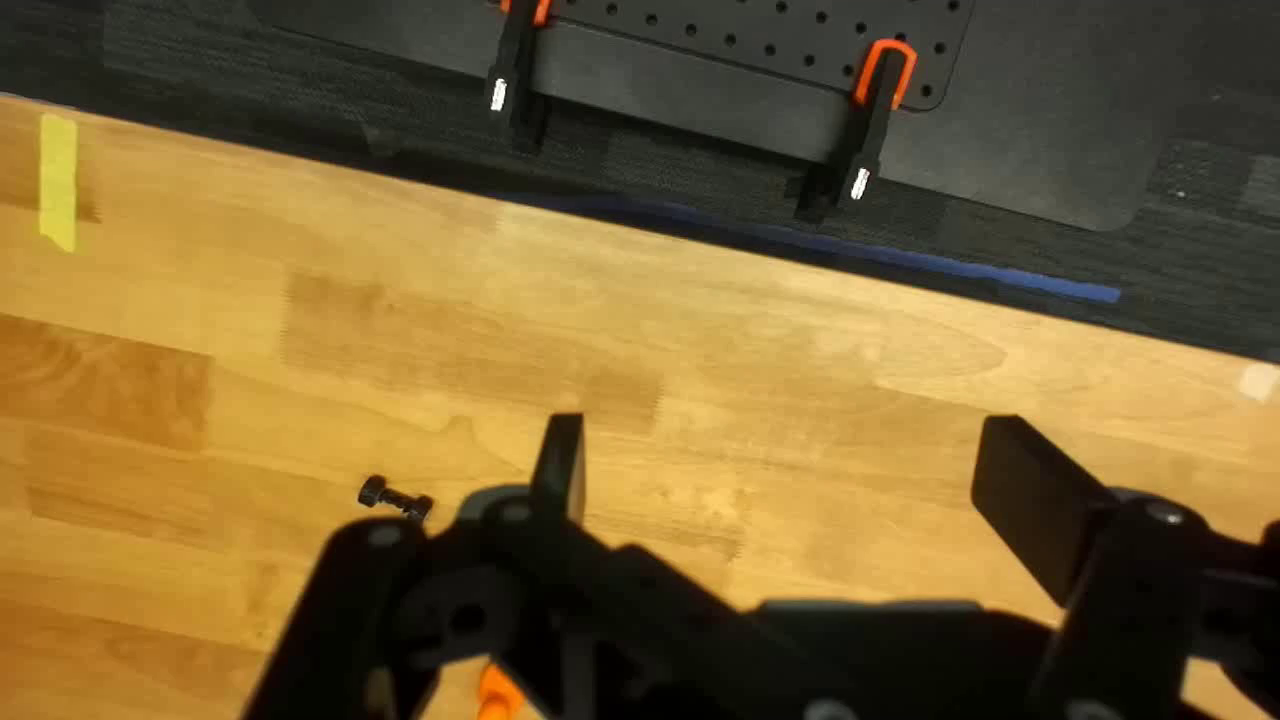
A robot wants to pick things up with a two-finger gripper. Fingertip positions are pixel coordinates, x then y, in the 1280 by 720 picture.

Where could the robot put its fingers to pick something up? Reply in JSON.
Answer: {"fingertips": [[850, 116], [900, 133]]}

